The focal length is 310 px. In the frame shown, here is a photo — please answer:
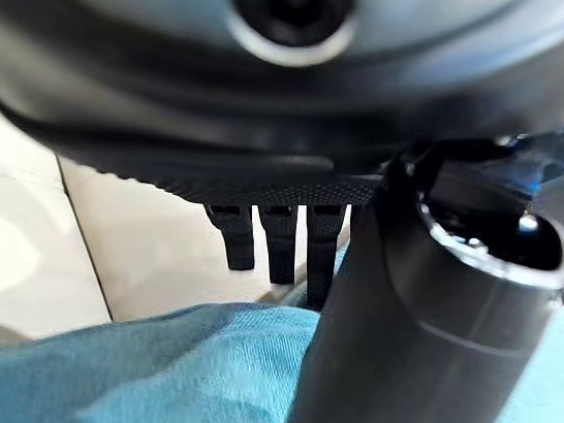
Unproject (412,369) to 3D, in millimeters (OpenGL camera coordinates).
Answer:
(26, -32, -58)

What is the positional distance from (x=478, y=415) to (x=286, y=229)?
0.296 feet

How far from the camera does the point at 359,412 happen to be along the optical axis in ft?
0.224

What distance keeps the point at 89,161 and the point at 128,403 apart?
10.5cm

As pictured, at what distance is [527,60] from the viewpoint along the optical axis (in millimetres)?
43

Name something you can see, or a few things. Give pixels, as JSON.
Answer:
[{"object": "blue cushion", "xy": [126, 390]}]

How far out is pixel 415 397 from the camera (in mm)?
60

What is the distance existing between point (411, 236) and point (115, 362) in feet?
0.439

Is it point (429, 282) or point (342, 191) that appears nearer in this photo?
point (429, 282)

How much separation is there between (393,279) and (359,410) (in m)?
0.034

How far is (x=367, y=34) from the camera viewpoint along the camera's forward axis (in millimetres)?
44

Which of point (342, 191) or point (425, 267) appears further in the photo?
point (342, 191)

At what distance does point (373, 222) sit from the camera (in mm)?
68

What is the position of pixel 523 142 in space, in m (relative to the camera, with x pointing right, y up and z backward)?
(0.049, 0.014, -0.060)

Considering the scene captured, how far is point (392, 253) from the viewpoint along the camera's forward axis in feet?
0.199

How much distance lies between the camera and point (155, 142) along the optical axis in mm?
60

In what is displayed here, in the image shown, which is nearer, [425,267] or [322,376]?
[425,267]

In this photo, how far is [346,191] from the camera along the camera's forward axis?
8.0 cm
